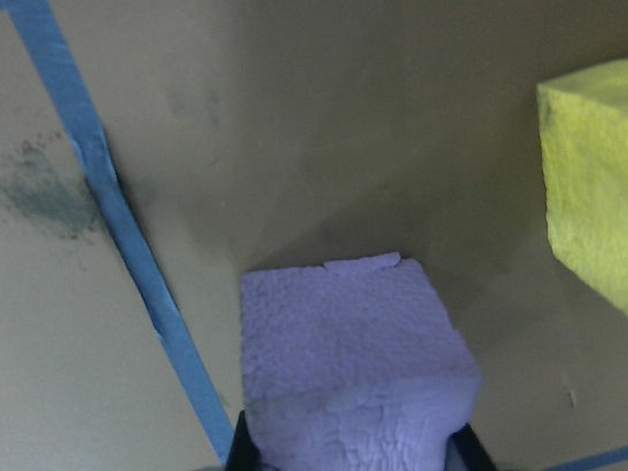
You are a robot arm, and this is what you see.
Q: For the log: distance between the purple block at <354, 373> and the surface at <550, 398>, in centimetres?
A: 13.1 centimetres
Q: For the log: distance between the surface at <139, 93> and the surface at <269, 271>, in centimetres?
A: 6.5 centimetres
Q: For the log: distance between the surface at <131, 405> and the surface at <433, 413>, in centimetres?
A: 11.6 centimetres
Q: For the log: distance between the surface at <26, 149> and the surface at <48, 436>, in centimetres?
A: 11.0 centimetres
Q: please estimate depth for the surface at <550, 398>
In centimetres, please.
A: 21.6 centimetres
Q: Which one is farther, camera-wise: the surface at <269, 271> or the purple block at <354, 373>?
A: the surface at <269, 271>
